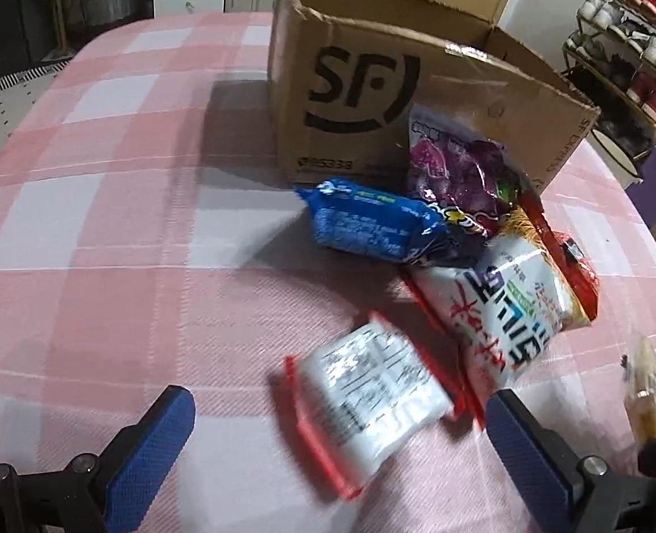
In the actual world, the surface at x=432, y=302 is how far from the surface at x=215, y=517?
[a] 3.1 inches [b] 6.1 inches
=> [b]
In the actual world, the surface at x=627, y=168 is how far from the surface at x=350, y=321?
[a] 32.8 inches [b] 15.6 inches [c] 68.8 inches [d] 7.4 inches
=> [c]
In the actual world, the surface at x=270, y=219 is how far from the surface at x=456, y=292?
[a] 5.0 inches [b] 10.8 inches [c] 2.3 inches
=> [a]
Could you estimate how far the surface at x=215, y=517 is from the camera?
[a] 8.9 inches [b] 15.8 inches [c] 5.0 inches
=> [c]
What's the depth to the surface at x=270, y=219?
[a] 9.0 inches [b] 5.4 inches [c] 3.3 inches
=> [a]
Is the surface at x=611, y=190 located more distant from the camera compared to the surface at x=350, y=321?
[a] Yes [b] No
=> [a]
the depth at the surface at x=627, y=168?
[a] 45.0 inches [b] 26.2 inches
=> [a]
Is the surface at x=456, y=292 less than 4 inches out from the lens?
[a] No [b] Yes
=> [a]
